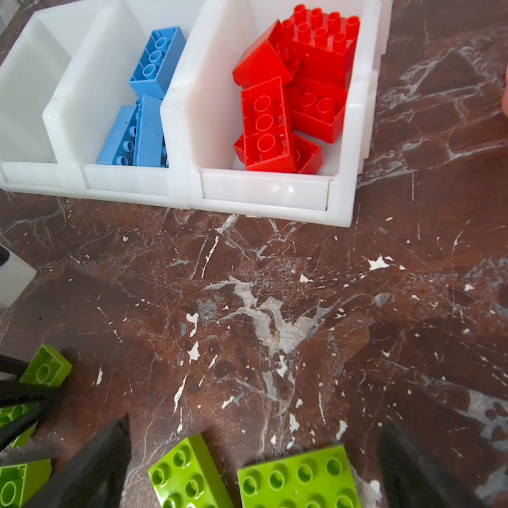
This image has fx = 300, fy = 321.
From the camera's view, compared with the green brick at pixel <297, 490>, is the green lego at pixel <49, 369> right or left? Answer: left
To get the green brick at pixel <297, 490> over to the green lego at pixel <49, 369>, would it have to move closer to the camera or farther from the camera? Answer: farther
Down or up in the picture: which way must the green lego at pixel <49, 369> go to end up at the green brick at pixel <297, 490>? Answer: down
